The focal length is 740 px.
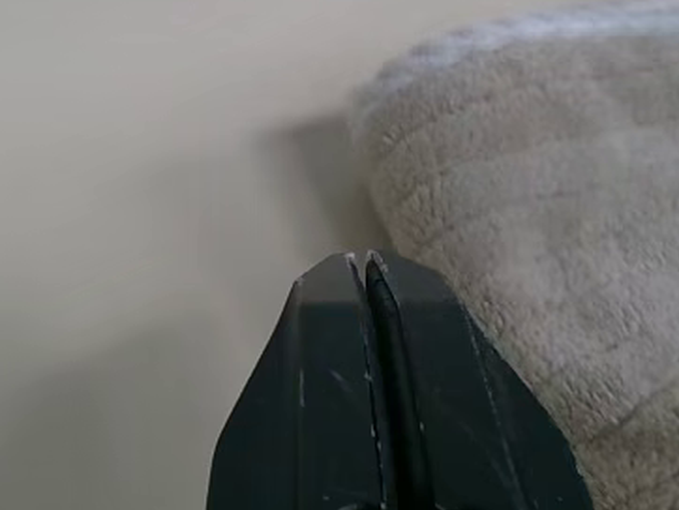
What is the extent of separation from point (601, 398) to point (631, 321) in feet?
0.061

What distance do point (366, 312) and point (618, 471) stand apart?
0.051 meters

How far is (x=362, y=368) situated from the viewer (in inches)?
2.78

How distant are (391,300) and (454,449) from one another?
1.9 centimetres

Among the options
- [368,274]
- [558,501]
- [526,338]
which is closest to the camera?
[558,501]

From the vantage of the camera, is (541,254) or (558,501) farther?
(541,254)

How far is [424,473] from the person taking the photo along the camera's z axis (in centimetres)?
6.1

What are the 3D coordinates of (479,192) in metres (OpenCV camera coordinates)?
(0.025, -0.012, 0.137)

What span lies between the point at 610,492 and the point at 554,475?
48 millimetres

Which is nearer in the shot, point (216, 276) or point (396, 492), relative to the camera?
point (396, 492)

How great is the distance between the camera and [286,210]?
16.8cm

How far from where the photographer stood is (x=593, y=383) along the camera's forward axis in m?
0.110

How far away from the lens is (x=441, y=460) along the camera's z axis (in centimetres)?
6.2

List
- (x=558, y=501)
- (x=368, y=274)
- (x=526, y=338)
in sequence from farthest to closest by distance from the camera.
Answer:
(x=526, y=338), (x=368, y=274), (x=558, y=501)

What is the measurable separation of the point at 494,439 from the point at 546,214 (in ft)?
0.263

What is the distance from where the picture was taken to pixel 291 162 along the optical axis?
181 millimetres

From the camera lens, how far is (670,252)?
0.138 m

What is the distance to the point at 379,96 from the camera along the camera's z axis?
0.160 meters

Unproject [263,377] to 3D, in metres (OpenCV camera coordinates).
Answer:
(-0.007, 0.012, 0.072)

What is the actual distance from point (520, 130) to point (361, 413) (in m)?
0.101

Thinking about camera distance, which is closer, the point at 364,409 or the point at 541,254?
the point at 364,409

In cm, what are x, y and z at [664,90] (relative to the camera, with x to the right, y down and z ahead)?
(7.4, -3.8, 17.2)

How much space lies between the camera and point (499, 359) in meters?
0.072
